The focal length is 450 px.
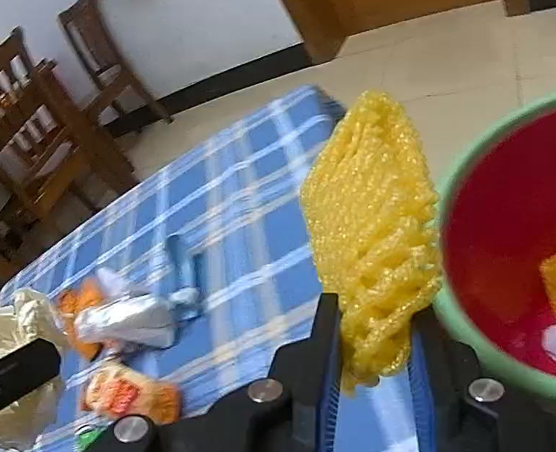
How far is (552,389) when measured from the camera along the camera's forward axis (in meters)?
0.176

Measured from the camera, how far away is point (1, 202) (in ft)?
8.086

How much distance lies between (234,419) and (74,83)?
3008 mm

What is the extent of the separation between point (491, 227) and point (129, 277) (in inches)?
12.65

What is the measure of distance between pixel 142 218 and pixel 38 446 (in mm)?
257

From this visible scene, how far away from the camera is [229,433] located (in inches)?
2.77

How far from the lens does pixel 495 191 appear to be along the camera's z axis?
319mm

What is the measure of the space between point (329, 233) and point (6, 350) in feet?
0.556

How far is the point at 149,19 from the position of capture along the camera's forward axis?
205.4 centimetres

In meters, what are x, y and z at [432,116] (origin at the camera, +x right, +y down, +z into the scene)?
(0.454, -0.327, 1.244)

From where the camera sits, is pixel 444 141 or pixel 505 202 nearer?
pixel 505 202

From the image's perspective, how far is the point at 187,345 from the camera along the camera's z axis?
0.294m

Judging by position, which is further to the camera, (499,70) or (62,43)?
(62,43)

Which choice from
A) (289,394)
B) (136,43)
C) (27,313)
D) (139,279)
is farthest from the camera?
(136,43)

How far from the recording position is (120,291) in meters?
0.338

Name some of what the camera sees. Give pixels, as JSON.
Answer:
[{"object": "yellow foam fruit-net sleeve", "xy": [369, 210]}]

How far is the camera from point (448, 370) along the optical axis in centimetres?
8.2

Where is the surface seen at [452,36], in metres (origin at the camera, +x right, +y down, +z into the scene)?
(0.648, -0.728, 1.502)
